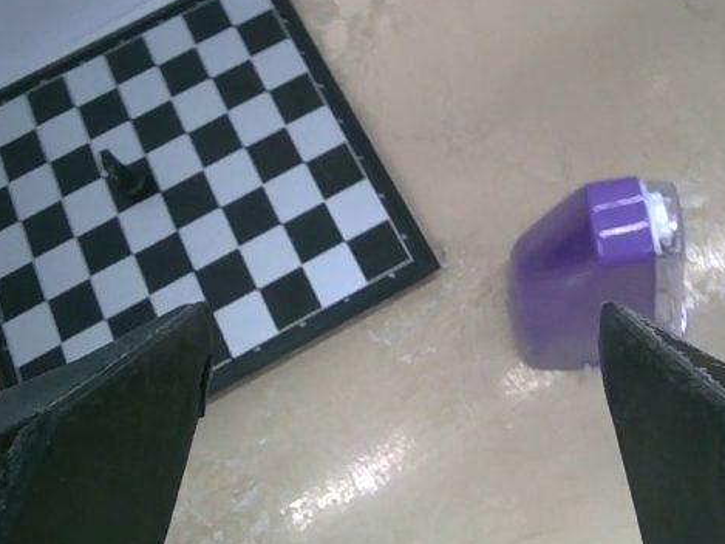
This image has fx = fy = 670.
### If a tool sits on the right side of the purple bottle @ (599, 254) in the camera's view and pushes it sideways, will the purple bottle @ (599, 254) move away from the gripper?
no

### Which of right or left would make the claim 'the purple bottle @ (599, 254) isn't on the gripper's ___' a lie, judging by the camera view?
right

